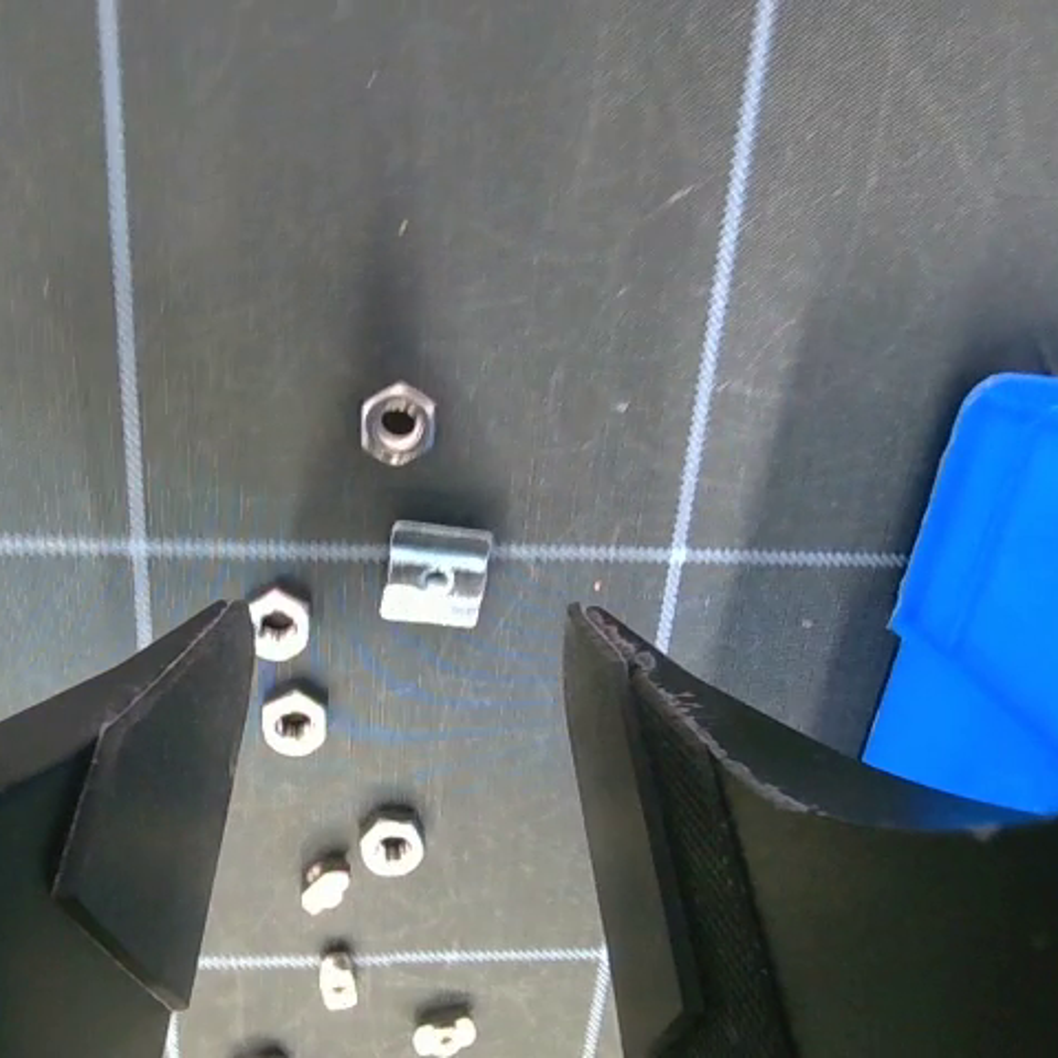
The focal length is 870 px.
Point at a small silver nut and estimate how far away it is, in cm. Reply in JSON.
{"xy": [400, 413], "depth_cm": 16.2}
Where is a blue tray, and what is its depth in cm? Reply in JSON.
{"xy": [1001, 704], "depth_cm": 15.3}
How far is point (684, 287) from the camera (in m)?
0.159
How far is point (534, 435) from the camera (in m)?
0.166
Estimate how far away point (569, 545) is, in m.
0.175
